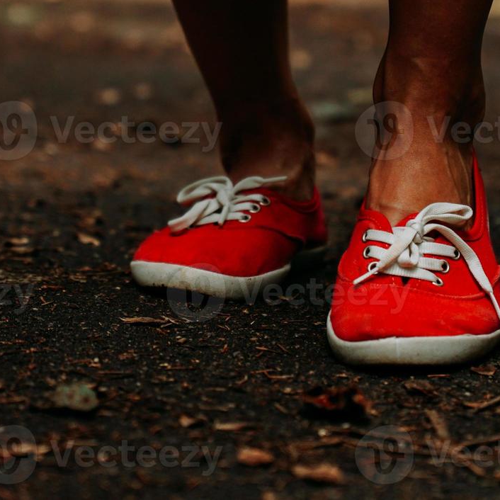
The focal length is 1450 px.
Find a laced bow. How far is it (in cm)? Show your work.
Location: (424, 248)
Edges: (366, 245), (475, 253)
Size in pixels = √((475 - 366)² + (253 - 245)²) = 109 px
Physical size ≈ 6.1 cm
Depth = focal length · physical size / size in pixels = 1450 · 6.1 / 109 = 81.1 cm
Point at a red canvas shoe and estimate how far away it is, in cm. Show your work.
Location: (419, 288)
Edges: (333, 350), (490, 236)
Size in pixels = √((490 - 333)² + (350 - 236)²) = 194 px
Physical size ≈ 10.7 cm
Depth = focal length · physical size / size in pixels = 1450 · 10.7 / 194 = 80.0 cm
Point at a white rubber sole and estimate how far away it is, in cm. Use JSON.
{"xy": [415, 348], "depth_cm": 77.3}
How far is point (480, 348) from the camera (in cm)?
79.1
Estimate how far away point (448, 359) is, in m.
0.780
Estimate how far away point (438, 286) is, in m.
0.800
